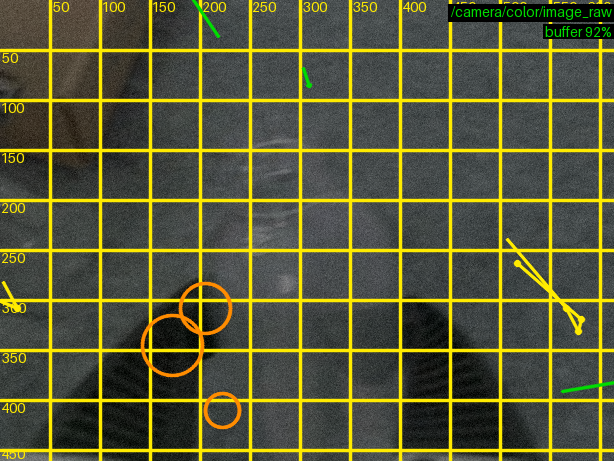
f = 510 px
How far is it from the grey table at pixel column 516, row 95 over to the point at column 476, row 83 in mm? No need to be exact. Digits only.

28

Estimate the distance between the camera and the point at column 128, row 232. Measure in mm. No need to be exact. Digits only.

244

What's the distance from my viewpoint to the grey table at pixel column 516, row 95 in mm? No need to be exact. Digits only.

340

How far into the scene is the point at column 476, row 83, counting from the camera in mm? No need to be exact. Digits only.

337

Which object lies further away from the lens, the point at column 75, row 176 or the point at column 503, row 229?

point at column 503, row 229

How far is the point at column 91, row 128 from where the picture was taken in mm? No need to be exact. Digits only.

246

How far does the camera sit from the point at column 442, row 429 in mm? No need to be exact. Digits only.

87

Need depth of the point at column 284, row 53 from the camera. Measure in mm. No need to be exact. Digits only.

315

